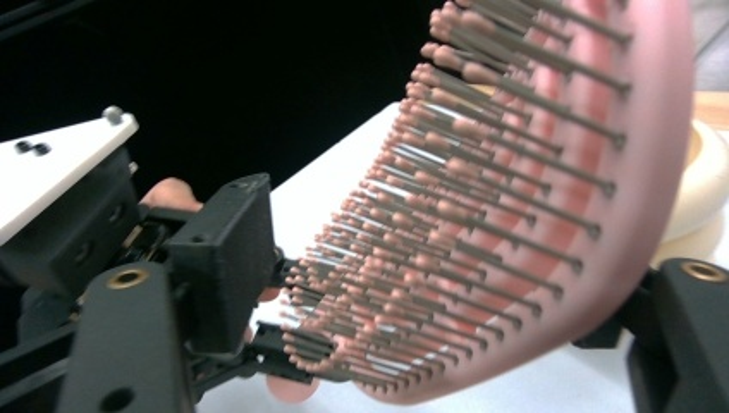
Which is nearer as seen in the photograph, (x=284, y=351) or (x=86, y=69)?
(x=284, y=351)

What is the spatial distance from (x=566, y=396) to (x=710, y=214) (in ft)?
0.385

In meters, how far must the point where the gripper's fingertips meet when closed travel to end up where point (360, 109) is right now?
1.219

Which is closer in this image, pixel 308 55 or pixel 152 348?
pixel 152 348

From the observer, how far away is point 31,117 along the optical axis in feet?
2.864

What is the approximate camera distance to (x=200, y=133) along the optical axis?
106.3cm

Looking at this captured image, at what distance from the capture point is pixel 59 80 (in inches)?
34.28

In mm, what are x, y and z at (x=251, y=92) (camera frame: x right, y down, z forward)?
(-327, -332, 1087)

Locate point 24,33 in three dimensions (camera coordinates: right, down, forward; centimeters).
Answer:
(-73.1, -37.2, 80.3)

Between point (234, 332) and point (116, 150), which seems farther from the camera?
point (116, 150)

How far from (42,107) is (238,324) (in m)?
1.107

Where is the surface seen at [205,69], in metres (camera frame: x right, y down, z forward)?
(-0.430, -0.370, 1.010)

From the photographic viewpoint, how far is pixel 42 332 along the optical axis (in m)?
0.131

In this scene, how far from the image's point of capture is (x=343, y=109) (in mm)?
1250

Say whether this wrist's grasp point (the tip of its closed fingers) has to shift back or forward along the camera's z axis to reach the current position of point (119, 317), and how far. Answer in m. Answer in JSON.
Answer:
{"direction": "back", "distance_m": 0.052}

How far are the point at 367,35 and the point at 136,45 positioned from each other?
25.81 inches

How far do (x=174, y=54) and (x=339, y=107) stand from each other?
50.0cm

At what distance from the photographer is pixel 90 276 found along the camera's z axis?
140 millimetres

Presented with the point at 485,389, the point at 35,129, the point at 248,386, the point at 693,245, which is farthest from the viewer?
the point at 35,129

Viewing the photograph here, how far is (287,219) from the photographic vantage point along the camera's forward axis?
45.2 centimetres

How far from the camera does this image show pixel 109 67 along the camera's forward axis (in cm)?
91.1

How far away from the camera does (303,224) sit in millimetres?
432

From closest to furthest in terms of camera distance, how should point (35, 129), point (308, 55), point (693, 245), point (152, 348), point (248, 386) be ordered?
point (152, 348) → point (693, 245) → point (248, 386) → point (35, 129) → point (308, 55)

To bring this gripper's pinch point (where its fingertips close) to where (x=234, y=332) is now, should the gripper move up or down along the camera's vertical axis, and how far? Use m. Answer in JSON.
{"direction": "down", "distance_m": 0.021}

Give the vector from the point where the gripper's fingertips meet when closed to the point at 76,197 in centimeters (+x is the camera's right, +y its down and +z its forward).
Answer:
(-11.0, -1.0, 1.8)

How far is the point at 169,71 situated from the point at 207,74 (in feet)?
0.303

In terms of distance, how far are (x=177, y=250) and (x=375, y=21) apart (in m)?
1.278
